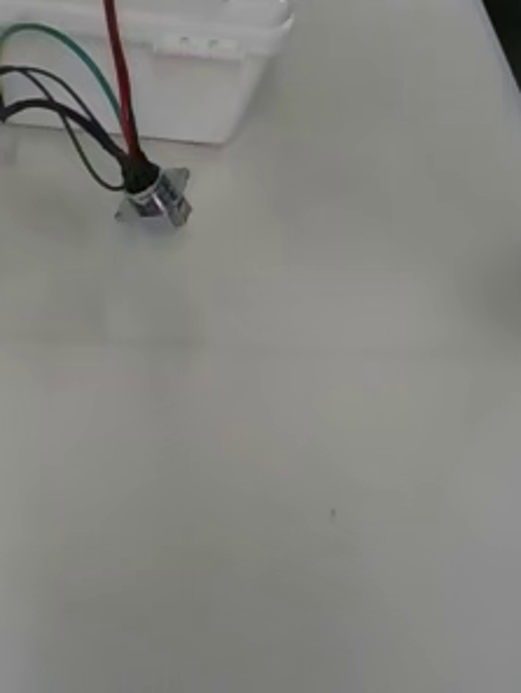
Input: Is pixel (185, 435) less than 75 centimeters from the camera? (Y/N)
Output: Y
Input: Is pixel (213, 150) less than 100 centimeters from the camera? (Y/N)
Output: Y
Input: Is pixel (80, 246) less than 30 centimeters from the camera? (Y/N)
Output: N
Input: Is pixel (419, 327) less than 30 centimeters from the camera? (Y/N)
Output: N
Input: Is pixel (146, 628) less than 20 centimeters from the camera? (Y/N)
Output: N
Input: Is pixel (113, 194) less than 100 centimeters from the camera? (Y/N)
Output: Y
